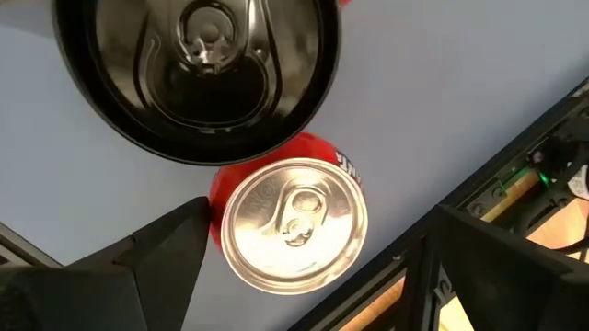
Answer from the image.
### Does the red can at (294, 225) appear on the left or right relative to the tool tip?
left

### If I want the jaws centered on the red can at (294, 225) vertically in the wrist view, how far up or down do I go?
down: 1 millimeter

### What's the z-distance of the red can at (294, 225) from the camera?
106 millimeters

